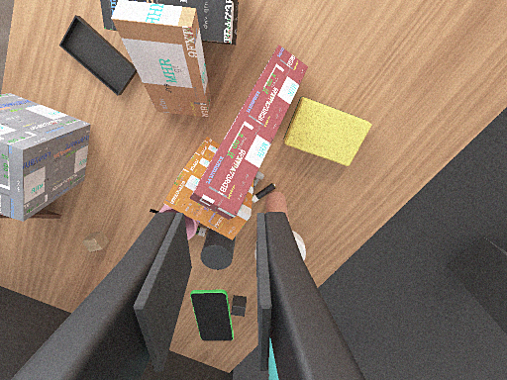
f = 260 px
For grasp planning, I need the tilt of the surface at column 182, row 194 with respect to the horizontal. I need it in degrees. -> 0 deg
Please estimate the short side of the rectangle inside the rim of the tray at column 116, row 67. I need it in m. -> 0.041m
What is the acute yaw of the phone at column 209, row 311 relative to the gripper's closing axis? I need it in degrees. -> 86 deg
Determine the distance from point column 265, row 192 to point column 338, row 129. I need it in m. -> 0.142m
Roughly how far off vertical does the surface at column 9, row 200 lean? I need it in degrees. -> 90 deg
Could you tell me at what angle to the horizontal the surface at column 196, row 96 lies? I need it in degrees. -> 43 deg
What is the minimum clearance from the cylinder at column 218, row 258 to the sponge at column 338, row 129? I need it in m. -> 0.179m
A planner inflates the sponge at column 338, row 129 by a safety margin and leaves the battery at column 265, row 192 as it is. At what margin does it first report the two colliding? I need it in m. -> 0.070m
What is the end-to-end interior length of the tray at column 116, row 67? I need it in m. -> 0.082m
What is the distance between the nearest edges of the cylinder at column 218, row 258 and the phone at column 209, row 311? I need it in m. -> 0.108m
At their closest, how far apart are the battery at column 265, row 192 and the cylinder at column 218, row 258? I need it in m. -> 0.068m
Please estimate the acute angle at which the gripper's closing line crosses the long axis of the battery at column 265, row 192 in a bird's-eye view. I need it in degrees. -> 39 deg
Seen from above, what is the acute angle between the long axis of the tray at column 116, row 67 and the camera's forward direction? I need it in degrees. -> 50 deg
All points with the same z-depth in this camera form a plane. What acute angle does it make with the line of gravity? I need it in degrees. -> 63 deg
